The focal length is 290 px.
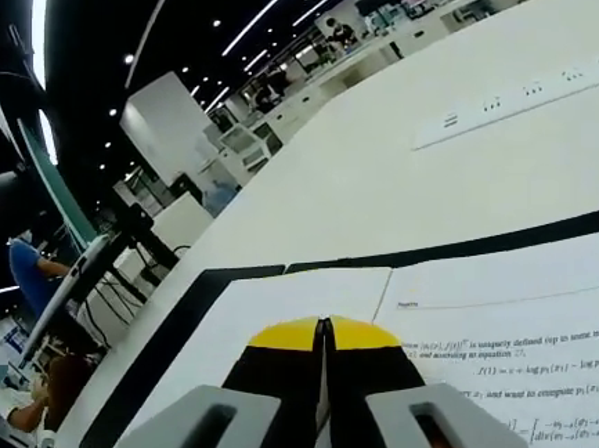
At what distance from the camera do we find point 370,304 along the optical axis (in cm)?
14.8

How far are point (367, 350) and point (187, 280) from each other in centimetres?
39.3

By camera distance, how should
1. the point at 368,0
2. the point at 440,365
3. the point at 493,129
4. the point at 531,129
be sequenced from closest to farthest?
the point at 440,365 → the point at 531,129 → the point at 493,129 → the point at 368,0

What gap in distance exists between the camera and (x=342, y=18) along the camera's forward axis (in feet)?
14.842

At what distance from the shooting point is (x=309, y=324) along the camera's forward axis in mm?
105

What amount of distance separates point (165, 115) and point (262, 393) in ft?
15.900

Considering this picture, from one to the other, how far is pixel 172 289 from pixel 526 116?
20.01 inches

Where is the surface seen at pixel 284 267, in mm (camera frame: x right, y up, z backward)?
(-13, -38, -255)

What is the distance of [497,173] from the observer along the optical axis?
0.514 ft

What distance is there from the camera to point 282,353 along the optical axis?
0.084 m

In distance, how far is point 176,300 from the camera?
38.1 cm

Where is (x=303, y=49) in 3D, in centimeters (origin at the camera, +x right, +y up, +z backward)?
(3.9, 324.1, -475.1)

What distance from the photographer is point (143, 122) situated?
3.901 metres

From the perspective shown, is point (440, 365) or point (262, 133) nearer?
point (440, 365)

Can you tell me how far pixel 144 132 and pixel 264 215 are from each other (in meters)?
4.554

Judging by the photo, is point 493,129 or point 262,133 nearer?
point 493,129

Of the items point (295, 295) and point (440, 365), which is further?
point (295, 295)

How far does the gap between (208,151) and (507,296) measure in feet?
14.584

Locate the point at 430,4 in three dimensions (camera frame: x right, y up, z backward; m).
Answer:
(2.027, 3.385, -3.267)

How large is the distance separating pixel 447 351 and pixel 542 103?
0.703 feet

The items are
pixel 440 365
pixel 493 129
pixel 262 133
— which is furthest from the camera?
pixel 262 133

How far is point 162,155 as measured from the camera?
409.8 centimetres

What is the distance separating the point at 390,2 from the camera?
391.6 centimetres
